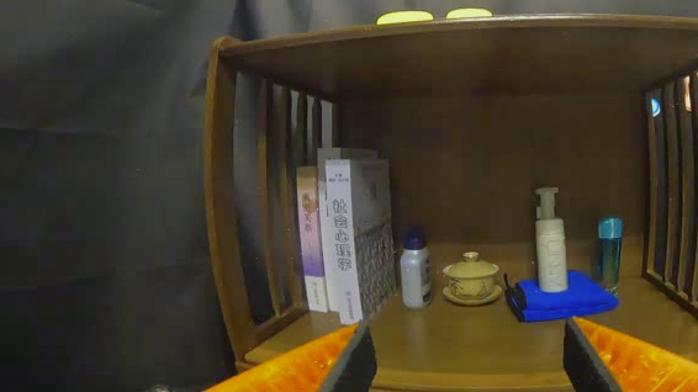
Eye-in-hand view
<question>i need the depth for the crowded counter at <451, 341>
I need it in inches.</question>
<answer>Around 17.9 in.</answer>
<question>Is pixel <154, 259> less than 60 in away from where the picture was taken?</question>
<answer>yes</answer>
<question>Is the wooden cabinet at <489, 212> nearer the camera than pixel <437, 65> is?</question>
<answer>no</answer>
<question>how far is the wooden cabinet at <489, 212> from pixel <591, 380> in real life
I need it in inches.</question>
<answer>Best guess: 22.4 in.</answer>
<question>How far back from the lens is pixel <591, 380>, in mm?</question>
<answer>The camera is 97 mm from pixel <591, 380>.</answer>
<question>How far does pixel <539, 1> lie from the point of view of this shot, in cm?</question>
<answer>Looks like 96.8 cm.</answer>
